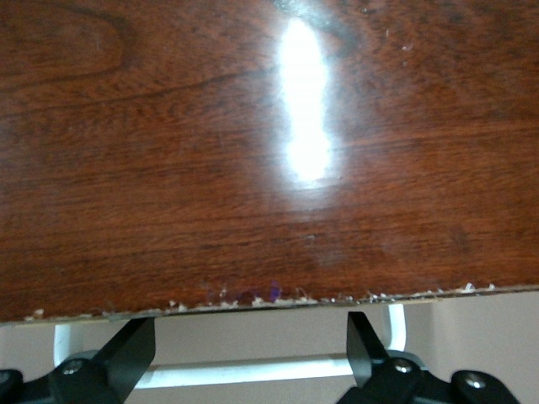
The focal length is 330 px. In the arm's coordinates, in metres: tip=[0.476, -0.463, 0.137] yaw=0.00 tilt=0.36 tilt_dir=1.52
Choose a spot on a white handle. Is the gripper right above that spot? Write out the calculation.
White handle: pixel (253, 371)
Where the gripper would land: (259, 313)
Error right in the picture ≈ 0.001 m
Error up in the picture ≈ -0.018 m
Picture right, in the arm's axes = (cos(yaw), sin(yaw)) = (cos(0.00), sin(0.00)) = (1.000, 0.000)
Picture up, in the arm's axes = (-sin(yaw), cos(yaw)) = (0.000, 1.000)
Move = error right × picture right + error up × picture up = 0.001 × (1.000, 0.000) + (-0.018) × (0.000, 1.000) = (0.001, -0.018) m
Goal = tip + move = (0.476, -0.463) + (0.001, -0.018) = (0.477, -0.481) m
Distance to move = √(0.001² + (-0.018)²) = 0.018 m
Lined up (within 0.02 m)? 0.018 < 0.02, so yes
